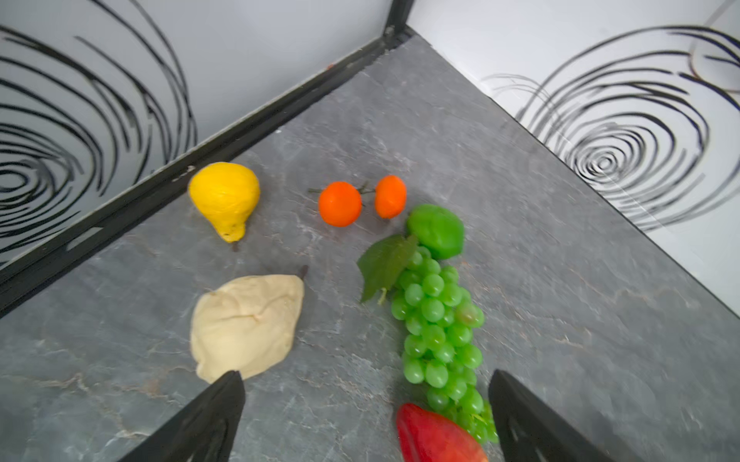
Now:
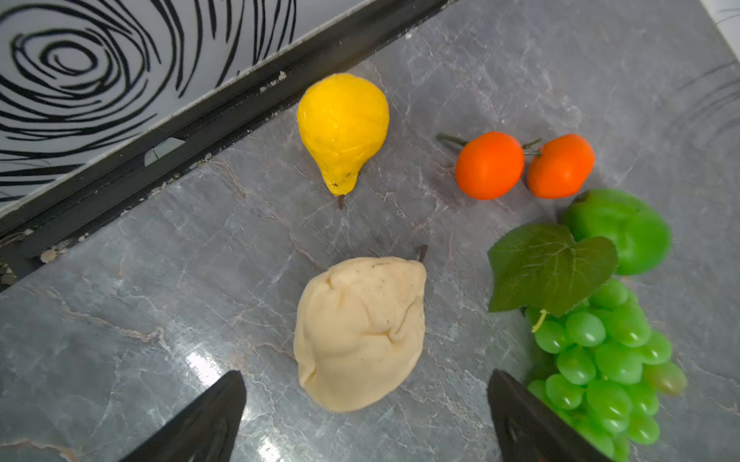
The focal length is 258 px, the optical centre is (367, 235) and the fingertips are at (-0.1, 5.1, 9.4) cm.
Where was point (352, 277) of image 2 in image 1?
[229, 287]
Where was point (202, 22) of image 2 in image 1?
[117, 142]
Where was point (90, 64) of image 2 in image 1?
[22, 182]
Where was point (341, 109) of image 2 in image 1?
[217, 183]
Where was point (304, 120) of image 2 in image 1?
[193, 194]
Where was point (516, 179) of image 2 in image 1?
[359, 209]
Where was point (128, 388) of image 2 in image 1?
[45, 433]
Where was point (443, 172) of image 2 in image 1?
[315, 213]
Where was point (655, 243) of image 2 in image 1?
[453, 232]
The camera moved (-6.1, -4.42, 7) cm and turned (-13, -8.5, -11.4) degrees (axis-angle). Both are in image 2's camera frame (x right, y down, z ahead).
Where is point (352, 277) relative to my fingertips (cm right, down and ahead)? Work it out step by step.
In image 1: (229, 287)
Lens distortion: small
Without the rotation = (229, 287) rotated by (13, 8.5, 11.4) degrees = (274, 204)
Shift in x = 274 − 352 = -78 px
Pixels from centre = 274 − 367 = -93 px
Depth = (focal length × move right − pixels from centre × move ahead) ÷ shift = (258 × (-6.1) − (-93) × 7) ÷ (-78) = (-1573.8 − (-651)) ÷ (-78) = -922.8 ÷ (-78) = 11.8 cm
Right of the camera = (x − centre x) × depth ÷ focal length = (352 − 367) × 11.8 ÷ 258 = -0.7 cm
Down from the camera = (y − centre y) × depth ÷ focal length = (277 − 235) × 11.8 ÷ 258 = 1.9 cm
From the fingertips = (right, down, depth) − fingertips = (-0.7, 1.9, 11.8) − (-0.1, 5.1, 9.4) = (-0.6, -3.2, 2.4) cm
Would closing now pinch that exact spot? no
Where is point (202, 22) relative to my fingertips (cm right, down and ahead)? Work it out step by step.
In image 1: (117, 142)
Lens distortion: small
Without the rotation = (117, 142) rotated by (13, 8.5, 11.4) degrees = (184, 39)
Shift in x = 184 − 202 = -18 px
Pixels from centre = 184 − 367 = -183 px
Depth = (focal length × move right − pixels from centre × move ahead) ÷ shift = (258 × (-6.1) − (-183) × 7) ÷ (-18) = (-1573.8 − (-1281)) ÷ (-18) = -292.8 ÷ (-18) = 16.3 cm
Right of the camera ≈ -10.4 cm
Down from the camera ≈ -12.7 cm
From the fingertips = (right, down, depth) − fingertips = (-10.4, -12.7, 16.3) − (-0.1, 5.1, 9.4) = (-10.3, -17.8, 6.9) cm
Would closing now pinch that exact spot? no
